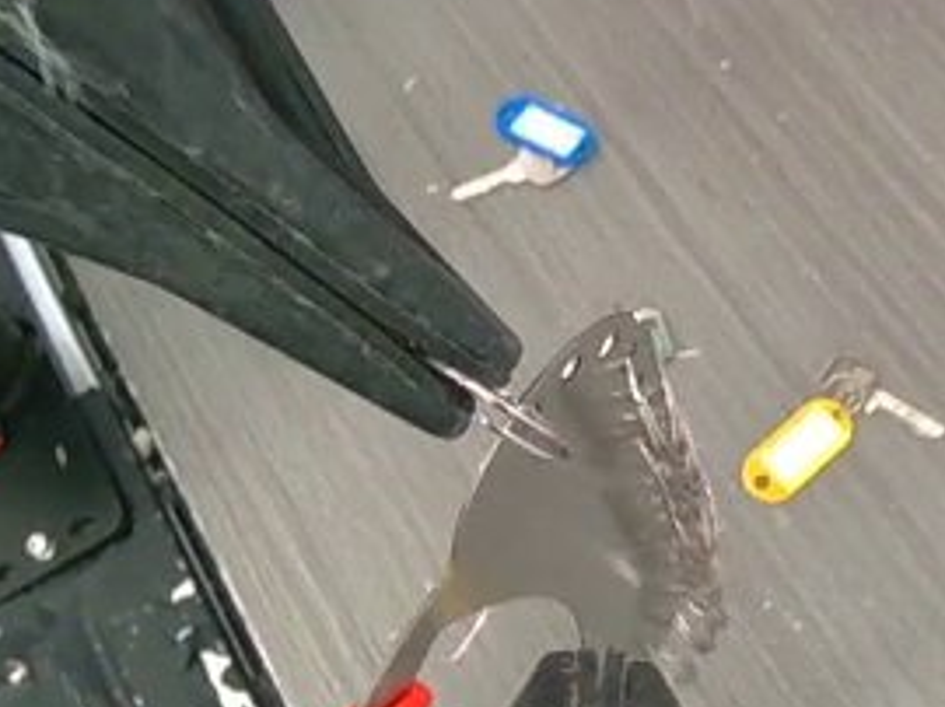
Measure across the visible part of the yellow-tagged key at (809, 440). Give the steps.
Actual size ≈ 4.8 cm
Edges: (751, 493), (845, 408)
Apparent size = √((845 − 751)² + (493 − 408)²) = 127 px
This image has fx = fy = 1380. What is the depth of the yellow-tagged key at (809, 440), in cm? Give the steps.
Distance from the camera = focal length × actual size ÷ apparent size = 1380 × 4.8 ÷ 127 = 52.2 cm
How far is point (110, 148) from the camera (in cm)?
13.0
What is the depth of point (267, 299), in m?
0.143
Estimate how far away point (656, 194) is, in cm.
57.0
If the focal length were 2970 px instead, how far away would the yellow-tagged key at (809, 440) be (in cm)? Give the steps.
Distance from the camera = focal length × actual size ÷ apparent size = 2970 × 4.8 ÷ 127 = 112.3 cm
